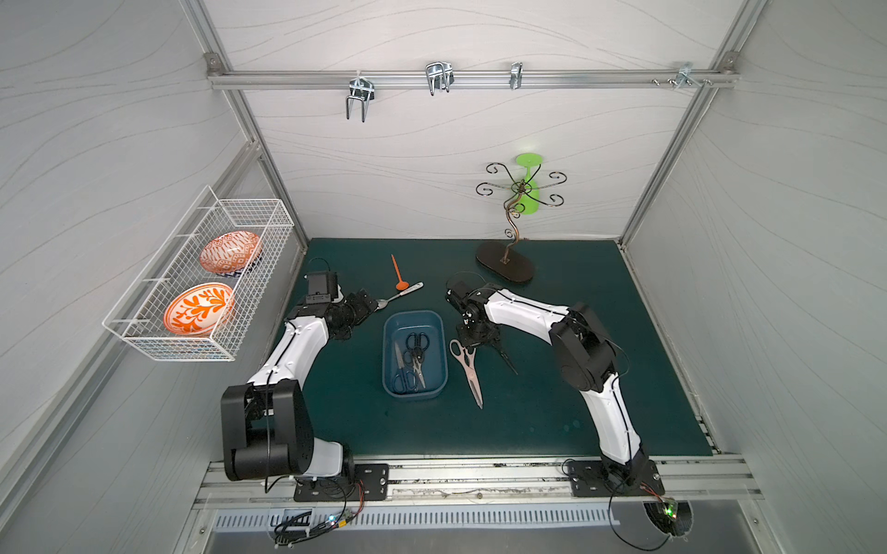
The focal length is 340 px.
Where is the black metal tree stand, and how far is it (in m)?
(505, 261), 1.150 m
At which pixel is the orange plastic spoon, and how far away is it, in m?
(403, 285), 1.100 m
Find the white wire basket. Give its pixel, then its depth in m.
(198, 300), 0.647 m
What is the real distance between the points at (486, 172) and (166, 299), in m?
0.791
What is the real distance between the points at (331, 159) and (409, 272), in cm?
42.1
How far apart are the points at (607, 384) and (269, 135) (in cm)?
104.1
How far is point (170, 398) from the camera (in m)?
0.665
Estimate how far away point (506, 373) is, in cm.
92.0
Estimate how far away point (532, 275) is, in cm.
113.3
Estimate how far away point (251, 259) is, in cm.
65.3
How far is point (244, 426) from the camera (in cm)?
43.0
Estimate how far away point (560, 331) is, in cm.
56.1
